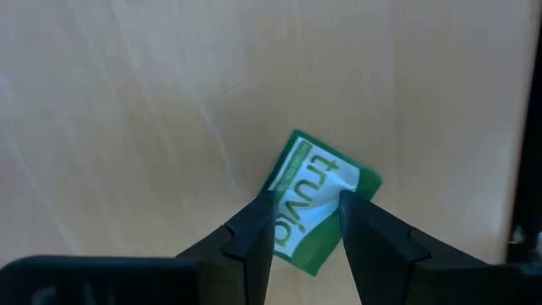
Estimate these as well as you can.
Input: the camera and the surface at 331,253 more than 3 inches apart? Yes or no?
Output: Yes
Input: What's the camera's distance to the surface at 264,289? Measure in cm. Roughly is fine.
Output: It's about 9 centimeters away.
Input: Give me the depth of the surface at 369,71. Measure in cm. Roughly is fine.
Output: I'd say 10 centimeters.
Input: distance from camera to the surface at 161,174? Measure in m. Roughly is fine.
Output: Estimated at 0.11 meters.
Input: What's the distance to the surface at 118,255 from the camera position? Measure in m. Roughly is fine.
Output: Close to 0.12 meters.
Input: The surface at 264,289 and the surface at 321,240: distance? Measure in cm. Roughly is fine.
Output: About 4 centimeters.
